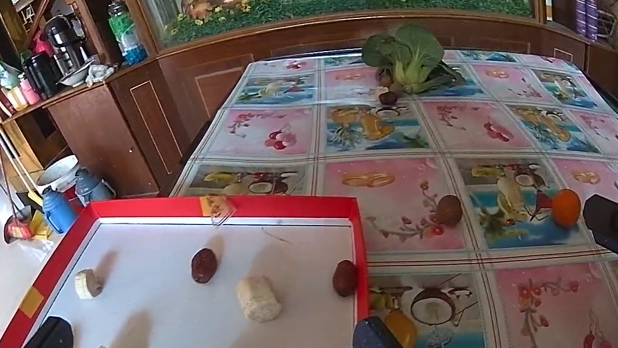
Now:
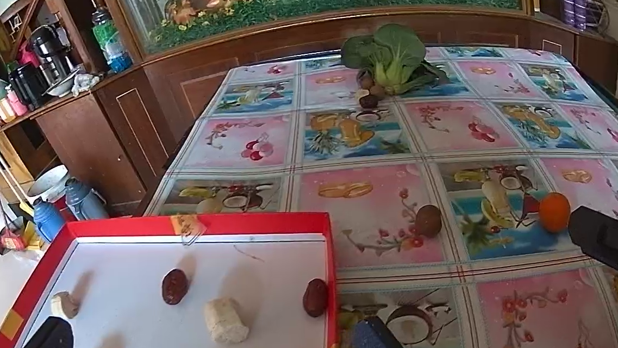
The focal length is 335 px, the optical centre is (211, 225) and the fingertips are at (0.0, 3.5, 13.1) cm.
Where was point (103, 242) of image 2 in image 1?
[127, 223]
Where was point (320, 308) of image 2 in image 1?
[350, 288]
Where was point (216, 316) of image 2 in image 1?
[250, 292]
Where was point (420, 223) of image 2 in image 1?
[442, 211]
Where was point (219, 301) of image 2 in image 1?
[252, 278]
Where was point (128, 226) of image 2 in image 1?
[154, 207]
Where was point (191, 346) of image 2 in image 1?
[223, 323]
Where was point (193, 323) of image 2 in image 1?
[224, 300]
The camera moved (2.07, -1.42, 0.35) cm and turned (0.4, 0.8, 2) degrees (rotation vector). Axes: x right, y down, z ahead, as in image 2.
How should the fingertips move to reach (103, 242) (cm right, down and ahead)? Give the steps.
In image 1: (127, 223)
Lens distortion: too large to triangulate
Depth by eye ≈ 32.8 cm
Right of the camera ≈ -11.1 cm
Down from the camera ≈ 1.8 cm
Offset = (right, down, depth) - fingertips = (-11.1, 1.8, 32.8) - (0.0, 3.5, 13.1) = (-11.1, -1.7, 19.7) cm
If I closed now, would that point be between the fingertips? no
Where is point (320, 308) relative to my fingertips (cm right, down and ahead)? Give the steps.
In image 1: (350, 288)
Lens distortion: too large to triangulate
Depth by eye ≈ 20.7 cm
Right of the camera ≈ 7.2 cm
Down from the camera ≈ 5.4 cm
Offset = (right, down, depth) - fingertips = (7.2, 5.4, 20.7) - (0.0, 3.5, 13.1) = (7.2, 1.9, 7.6) cm
If I closed now, would that point be between the fingertips? no
